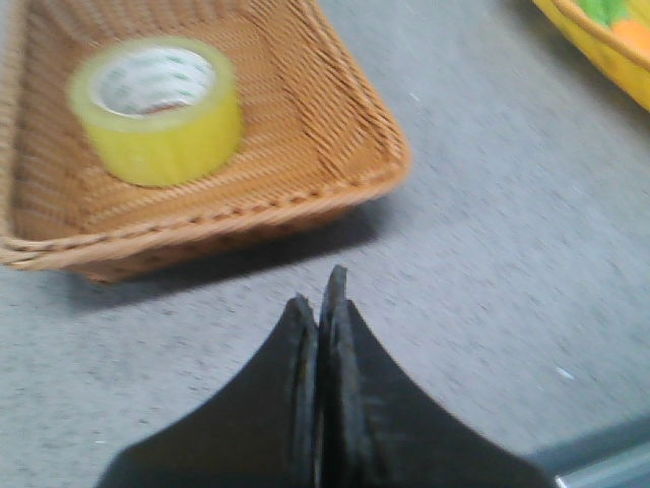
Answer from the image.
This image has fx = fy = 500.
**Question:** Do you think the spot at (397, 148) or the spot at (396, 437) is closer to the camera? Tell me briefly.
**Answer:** The spot at (396, 437), I think.

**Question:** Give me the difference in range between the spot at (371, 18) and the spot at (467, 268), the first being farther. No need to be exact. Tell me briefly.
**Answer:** Estimated 22 cm.

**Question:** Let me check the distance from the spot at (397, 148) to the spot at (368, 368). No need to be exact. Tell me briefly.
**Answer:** It comes to 23 cm.

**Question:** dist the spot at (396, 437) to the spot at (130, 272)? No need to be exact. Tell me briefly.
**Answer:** Around 28 cm, point to point.

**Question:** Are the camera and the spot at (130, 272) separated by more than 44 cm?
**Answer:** no

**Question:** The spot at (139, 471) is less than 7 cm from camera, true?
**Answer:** yes

